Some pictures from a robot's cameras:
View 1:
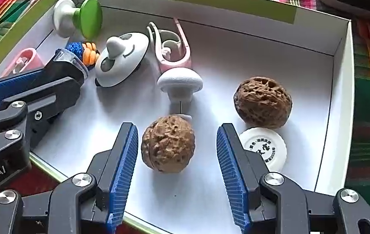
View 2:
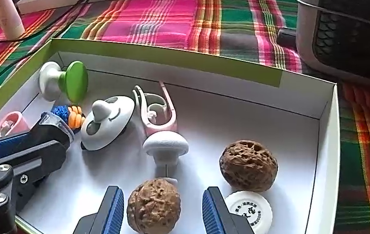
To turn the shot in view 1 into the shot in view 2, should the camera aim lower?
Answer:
no
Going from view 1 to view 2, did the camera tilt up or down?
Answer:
up
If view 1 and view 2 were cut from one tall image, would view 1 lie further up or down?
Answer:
down
